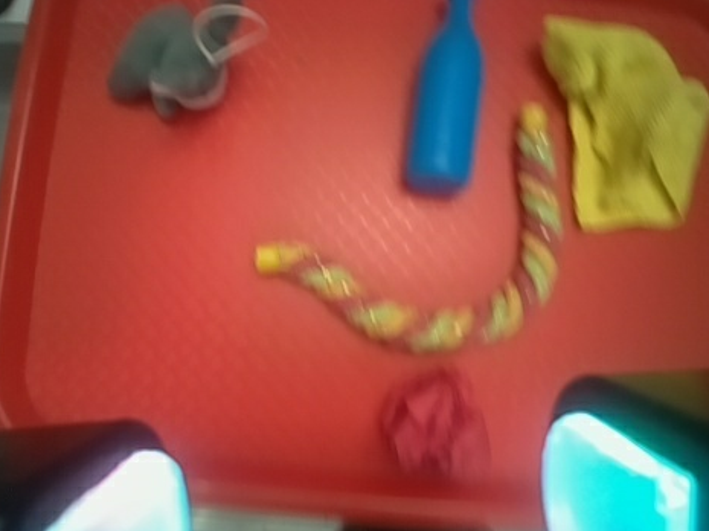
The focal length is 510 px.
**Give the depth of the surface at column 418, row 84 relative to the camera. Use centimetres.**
23.7 cm.

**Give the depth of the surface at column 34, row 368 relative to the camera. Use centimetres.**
24.5 cm.

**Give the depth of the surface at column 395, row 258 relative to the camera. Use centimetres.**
25.0 cm.

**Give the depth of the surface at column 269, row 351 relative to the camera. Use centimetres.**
24.5 cm.

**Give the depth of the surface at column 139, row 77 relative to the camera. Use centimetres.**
24.0 cm.

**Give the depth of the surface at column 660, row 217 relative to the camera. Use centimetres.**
25.0 cm.

